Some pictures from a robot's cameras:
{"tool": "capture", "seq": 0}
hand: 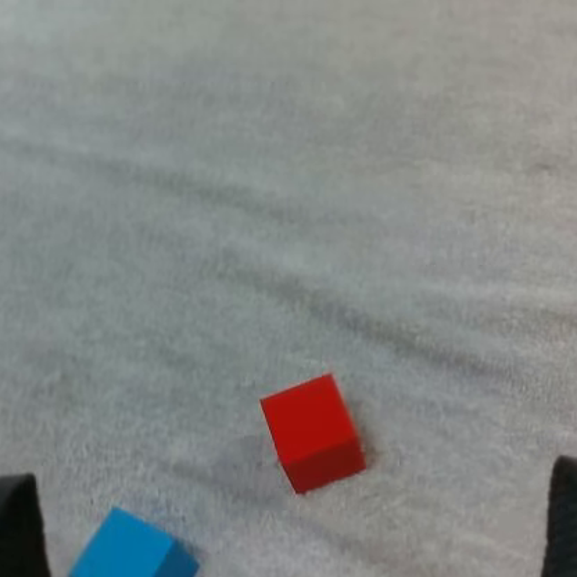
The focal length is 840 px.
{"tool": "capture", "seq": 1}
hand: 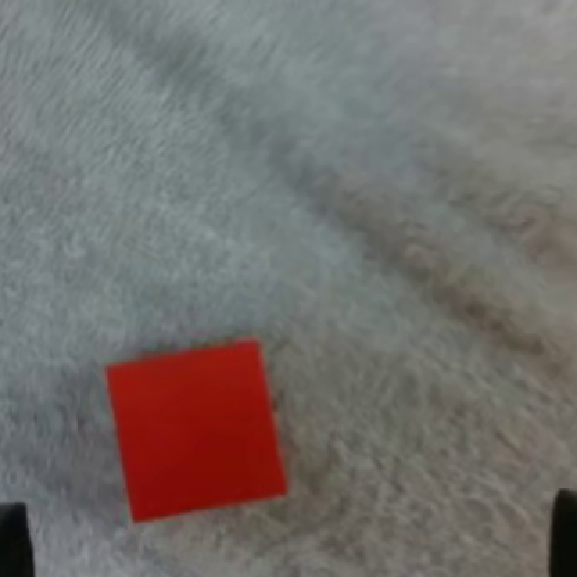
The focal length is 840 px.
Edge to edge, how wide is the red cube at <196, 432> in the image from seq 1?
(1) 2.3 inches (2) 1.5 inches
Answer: 2
